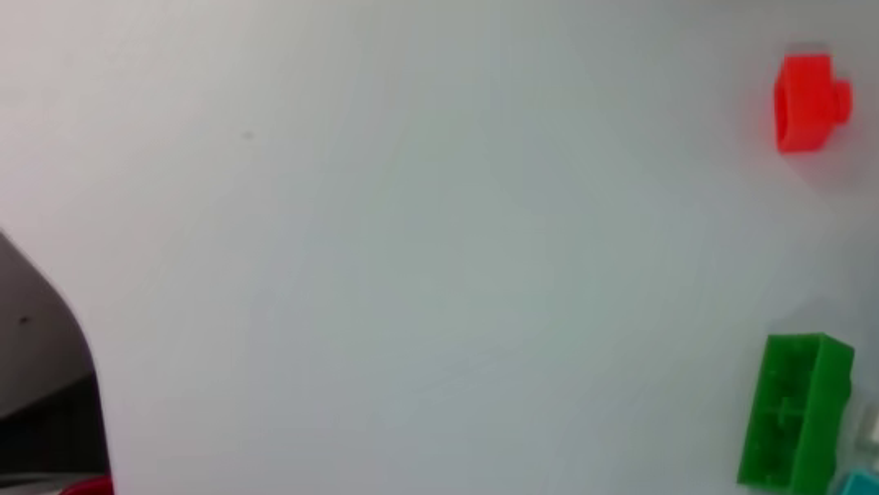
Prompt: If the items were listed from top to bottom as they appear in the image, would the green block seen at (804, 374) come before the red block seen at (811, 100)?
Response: no

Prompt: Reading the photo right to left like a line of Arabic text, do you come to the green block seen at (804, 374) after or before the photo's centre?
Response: before

